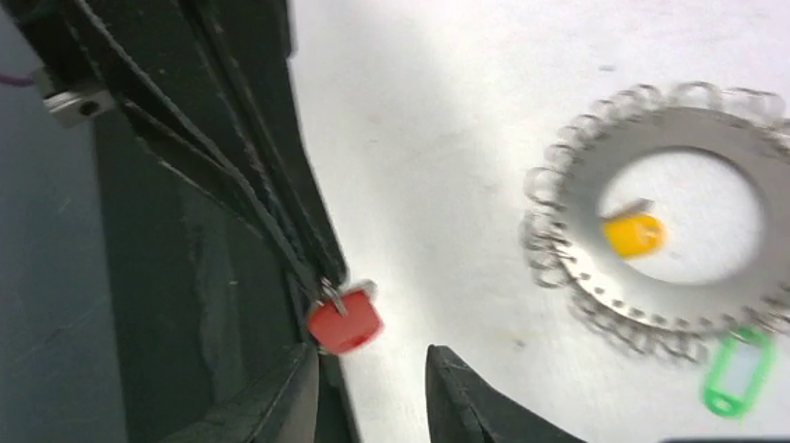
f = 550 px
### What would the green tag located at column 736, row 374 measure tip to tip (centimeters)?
about 4.9 cm

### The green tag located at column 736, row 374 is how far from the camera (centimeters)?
about 28.5 cm

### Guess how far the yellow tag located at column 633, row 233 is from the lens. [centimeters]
about 31.5 cm

